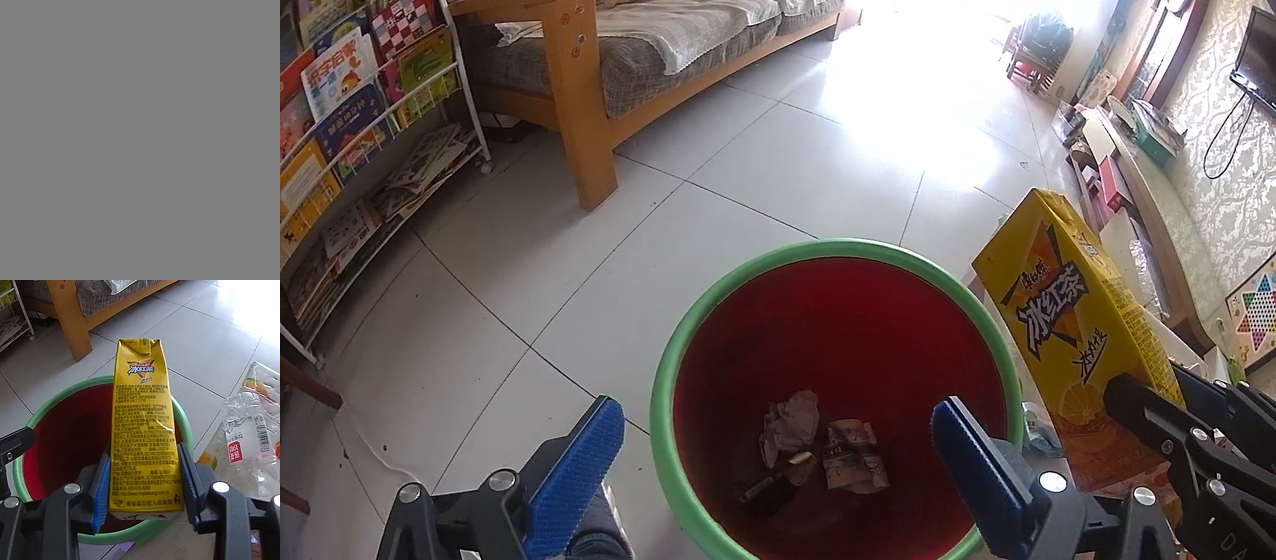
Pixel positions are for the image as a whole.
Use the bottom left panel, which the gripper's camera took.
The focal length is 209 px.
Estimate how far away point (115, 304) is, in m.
1.065
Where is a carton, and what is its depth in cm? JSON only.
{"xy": [142, 428], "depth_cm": 11.3}
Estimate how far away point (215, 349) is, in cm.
106.8
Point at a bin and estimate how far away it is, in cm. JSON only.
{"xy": [69, 443], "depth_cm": 36.2}
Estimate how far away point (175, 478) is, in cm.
9.7
